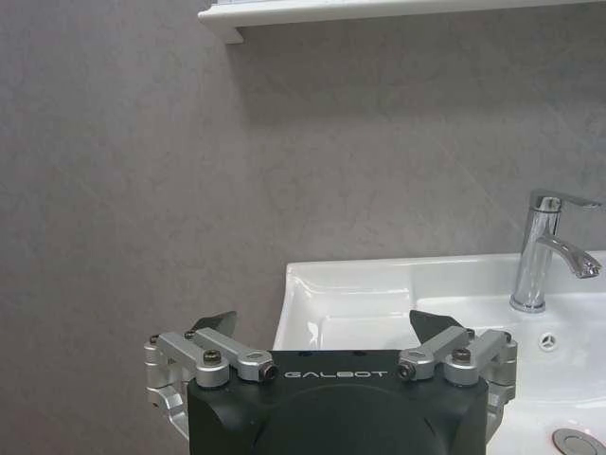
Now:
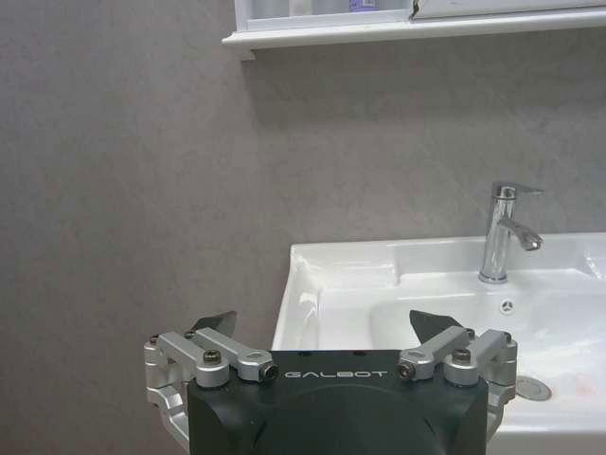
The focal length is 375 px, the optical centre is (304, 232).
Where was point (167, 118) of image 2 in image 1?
[139, 114]
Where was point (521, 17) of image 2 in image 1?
out of view
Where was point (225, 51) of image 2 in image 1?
[207, 33]
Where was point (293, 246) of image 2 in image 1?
[289, 265]
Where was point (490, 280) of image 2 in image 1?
[524, 307]
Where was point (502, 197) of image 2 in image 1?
[543, 209]
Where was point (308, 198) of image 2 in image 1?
[307, 209]
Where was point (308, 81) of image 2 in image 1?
[307, 70]
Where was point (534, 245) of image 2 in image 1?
[590, 271]
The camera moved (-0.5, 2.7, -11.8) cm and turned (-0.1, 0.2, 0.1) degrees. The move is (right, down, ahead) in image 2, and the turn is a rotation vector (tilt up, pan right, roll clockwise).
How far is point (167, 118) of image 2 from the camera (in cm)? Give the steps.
Same point in image 1: (139, 114)
Lens distortion: small
Corrected for the turn = (139, 114) rotated by (0.1, -0.2, -0.1) degrees = (137, 113)
Shift in x = 137 − 167 = -30 px
Pixels from centre = 137 − 304 = -167 px
Depth = (focal length × move right − pixels from centre × move ahead) ÷ shift = (375 × (-0.5) − (-167) × (-11.8)) ÷ (-30) = (-187.5 − 1970.6) ÷ (-30) = -2158.1 ÷ (-30) = 71.9 cm
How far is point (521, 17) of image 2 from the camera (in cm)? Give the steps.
Same point in image 1: out of view, so can't triangulate
Estimated depth ≈ 55.6 cm
